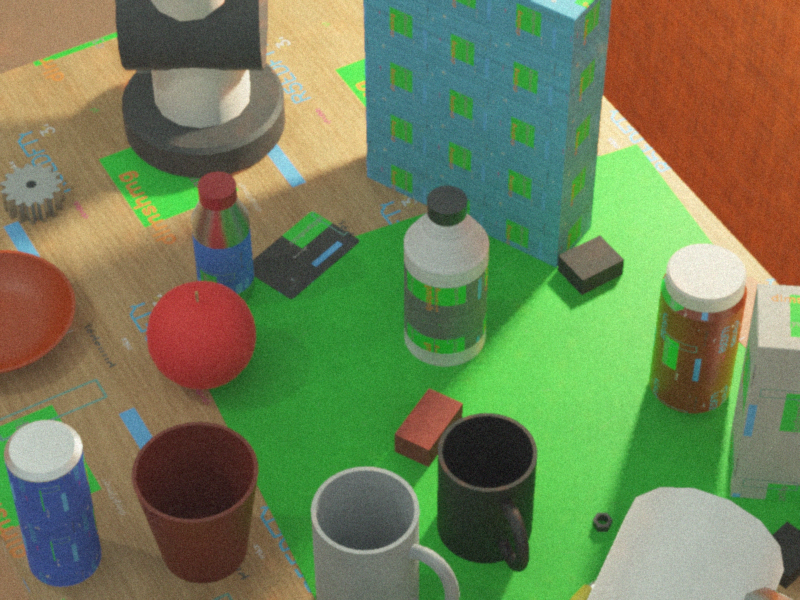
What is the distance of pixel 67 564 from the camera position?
151.5 centimetres

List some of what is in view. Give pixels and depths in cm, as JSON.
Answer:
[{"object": "cup", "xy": [198, 489], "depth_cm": 156.1}, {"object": "bottle", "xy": [222, 235], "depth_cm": 165.6}]

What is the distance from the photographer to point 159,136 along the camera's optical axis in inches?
70.97

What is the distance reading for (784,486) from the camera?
1574 mm

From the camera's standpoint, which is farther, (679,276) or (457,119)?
(457,119)

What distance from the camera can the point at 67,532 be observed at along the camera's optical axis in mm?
1489

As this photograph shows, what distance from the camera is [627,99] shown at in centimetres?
233.7

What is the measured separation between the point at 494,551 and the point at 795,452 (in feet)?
0.75

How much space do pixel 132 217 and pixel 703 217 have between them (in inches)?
18.82

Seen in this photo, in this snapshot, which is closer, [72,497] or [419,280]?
[72,497]

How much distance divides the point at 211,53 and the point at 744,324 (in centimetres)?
48.2

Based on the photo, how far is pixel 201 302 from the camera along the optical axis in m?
1.62

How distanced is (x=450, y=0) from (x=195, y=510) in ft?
1.40

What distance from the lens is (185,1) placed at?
5.546ft

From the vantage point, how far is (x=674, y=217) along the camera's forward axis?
1.78 meters

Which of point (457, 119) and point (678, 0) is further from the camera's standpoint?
point (678, 0)

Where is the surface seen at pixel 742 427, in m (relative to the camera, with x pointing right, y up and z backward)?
(0.246, -0.092, -1.533)

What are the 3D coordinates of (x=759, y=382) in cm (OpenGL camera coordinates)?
(25.1, -5.8, -149.0)
